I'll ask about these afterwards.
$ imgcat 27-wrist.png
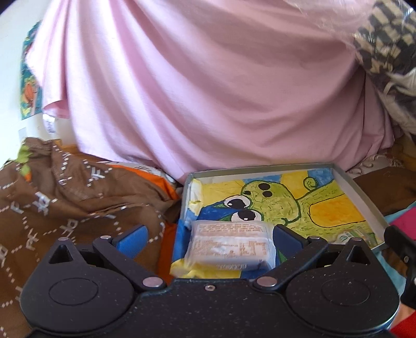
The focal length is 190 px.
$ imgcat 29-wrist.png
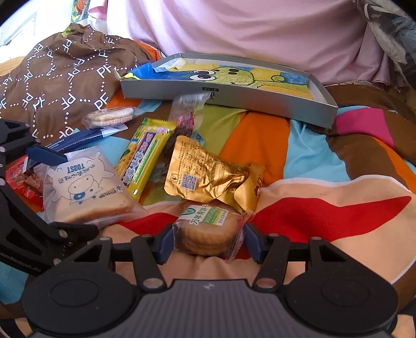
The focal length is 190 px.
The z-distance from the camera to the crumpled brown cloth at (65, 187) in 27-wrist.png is 246 mm.
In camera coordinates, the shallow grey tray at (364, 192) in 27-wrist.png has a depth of 299 mm.
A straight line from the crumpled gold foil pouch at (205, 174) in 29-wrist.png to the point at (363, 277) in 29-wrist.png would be 149 mm long.
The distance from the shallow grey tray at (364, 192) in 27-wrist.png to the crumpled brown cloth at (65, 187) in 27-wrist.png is 542 mm.
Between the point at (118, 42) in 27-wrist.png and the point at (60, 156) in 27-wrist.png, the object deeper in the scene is the point at (118, 42) in 27-wrist.png.
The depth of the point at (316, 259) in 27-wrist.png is 73 mm.
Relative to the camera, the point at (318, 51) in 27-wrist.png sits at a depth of 350 mm.
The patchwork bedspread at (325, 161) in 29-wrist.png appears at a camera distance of 196 mm.
